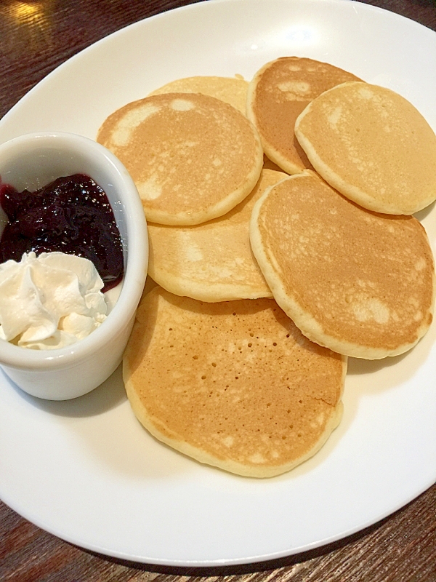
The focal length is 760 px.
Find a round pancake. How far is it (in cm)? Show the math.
Position in the image: (232, 383)
Edge pixels: (129, 340), (336, 425)
Span in pixels = √((336 - 129)² + (425 - 340)²) = 224 px
True span ≈ 9.0 cm
Distance from the camera = focal length · true span / span in pixels = 760 · 9.0 / 224 = 30.5 cm
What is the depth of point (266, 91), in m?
0.367
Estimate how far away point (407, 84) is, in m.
0.391
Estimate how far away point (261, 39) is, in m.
0.406
